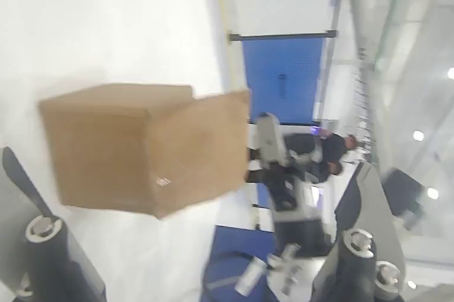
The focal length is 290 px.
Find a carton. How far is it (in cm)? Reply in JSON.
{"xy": [140, 150], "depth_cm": 16.7}
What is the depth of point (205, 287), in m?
0.668
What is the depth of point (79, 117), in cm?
17.3
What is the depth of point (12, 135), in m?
0.169
